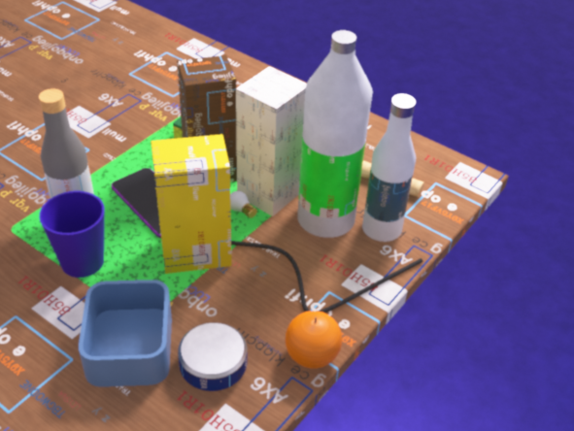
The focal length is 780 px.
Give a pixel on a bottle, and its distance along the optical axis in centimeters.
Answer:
(333, 141), 103.0 centimeters

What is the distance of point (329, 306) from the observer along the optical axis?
1050mm

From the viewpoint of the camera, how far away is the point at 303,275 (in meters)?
1.10

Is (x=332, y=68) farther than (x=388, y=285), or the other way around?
(x=388, y=285)

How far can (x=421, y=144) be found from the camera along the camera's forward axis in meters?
1.32

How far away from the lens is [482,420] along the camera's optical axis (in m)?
1.97

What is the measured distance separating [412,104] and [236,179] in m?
0.34

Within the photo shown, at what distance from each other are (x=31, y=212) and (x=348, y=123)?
1.648ft

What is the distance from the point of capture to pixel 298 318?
3.166 feet

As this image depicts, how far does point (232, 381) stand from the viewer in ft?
3.12

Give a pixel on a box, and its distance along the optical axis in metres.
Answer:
[193, 202], 1.006 metres

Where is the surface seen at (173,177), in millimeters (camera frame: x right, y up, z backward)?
(-141, 48, -971)

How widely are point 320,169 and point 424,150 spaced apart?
309 mm

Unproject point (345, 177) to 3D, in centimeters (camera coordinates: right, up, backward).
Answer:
(8.1, 5.3, -107.7)

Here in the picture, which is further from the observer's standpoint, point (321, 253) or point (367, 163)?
point (367, 163)

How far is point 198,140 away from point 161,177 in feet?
0.26

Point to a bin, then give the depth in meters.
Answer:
(126, 332), 1.009 meters

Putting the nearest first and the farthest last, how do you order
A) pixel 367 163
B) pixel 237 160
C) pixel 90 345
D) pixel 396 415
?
pixel 90 345, pixel 237 160, pixel 367 163, pixel 396 415

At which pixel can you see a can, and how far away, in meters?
[213,356], 0.949 meters

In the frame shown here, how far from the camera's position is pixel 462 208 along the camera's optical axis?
1.21 m

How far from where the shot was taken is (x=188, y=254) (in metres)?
1.07
